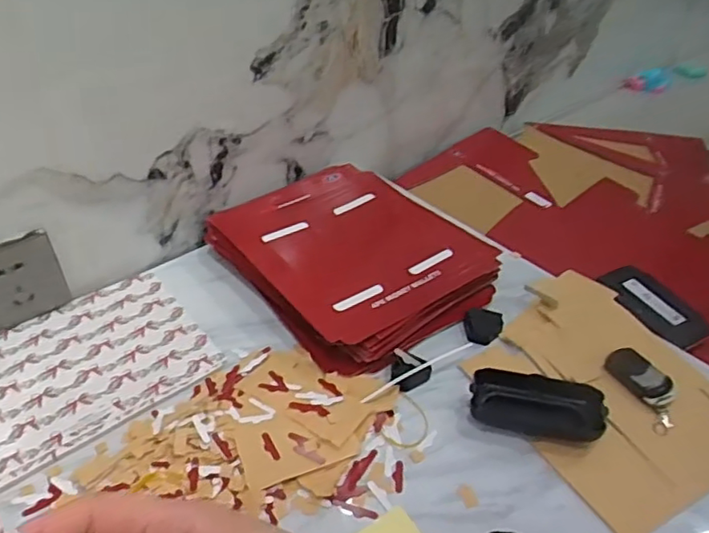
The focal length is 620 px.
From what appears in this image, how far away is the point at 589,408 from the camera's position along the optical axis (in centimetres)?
51.6

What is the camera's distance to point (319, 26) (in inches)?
27.49

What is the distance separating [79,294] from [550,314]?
1.629 feet

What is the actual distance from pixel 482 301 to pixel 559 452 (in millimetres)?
197

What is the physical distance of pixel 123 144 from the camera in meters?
0.626

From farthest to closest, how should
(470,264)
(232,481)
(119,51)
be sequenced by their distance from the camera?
1. (470,264)
2. (119,51)
3. (232,481)

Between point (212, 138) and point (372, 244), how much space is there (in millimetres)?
213

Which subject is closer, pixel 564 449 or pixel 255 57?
pixel 564 449

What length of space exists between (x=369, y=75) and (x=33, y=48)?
0.402 m

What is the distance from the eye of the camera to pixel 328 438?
0.511 meters

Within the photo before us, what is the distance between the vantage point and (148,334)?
0.616 meters

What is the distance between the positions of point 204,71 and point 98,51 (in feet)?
0.352

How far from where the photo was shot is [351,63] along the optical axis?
0.774 m

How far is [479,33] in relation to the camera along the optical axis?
36.14 inches

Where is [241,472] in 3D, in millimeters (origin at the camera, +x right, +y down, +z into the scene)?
(-91, 164, 493)

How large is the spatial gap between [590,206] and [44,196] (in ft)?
2.546

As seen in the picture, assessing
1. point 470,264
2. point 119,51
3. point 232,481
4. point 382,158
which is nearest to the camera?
point 232,481

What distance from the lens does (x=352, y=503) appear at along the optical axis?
484 mm

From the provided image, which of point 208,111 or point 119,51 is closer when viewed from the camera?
point 119,51

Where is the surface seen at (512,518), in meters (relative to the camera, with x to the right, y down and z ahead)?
(0.120, 0.192, 0.473)

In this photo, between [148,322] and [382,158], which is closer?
[148,322]

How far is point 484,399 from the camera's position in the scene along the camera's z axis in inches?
21.38

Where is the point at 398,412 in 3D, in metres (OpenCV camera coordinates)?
(0.039, 0.129, 0.547)
